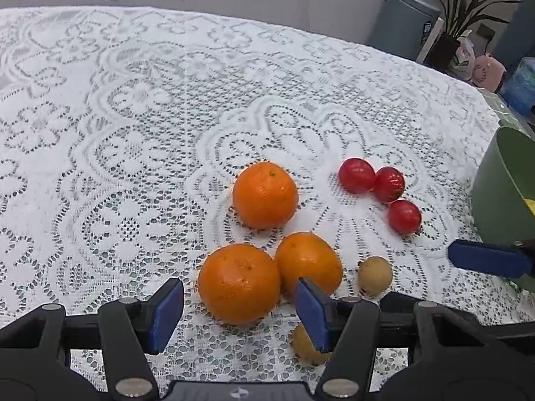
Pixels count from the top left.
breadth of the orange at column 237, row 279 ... 2 inches
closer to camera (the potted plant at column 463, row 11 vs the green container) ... the green container
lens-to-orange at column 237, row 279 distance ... 7 inches
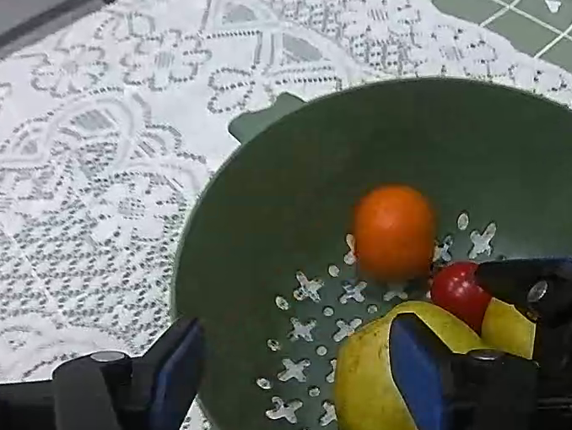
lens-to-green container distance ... 11 inches
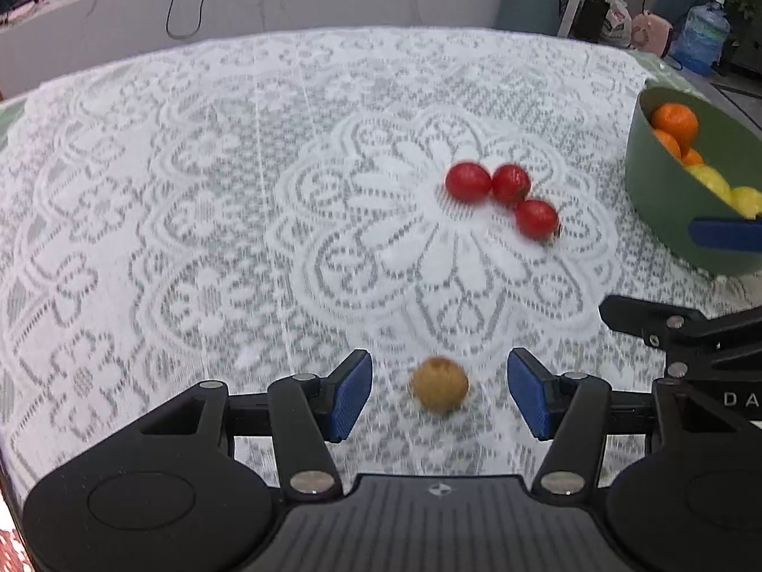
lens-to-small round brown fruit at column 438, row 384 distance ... 8 inches
